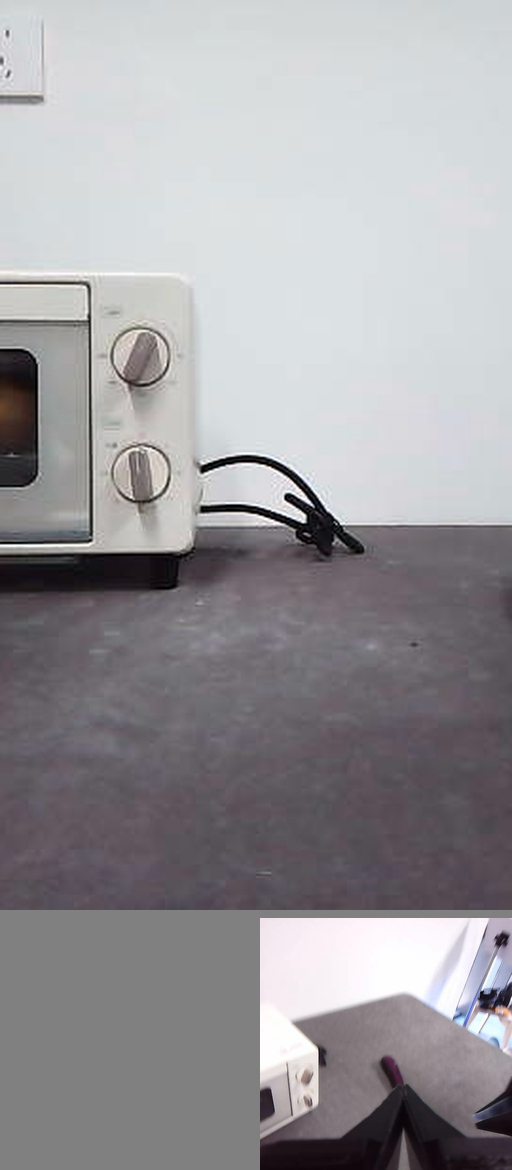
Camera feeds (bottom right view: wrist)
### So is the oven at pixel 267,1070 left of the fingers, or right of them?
The oven at pixel 267,1070? left.

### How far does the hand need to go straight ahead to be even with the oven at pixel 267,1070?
I'd say 26.1 cm.

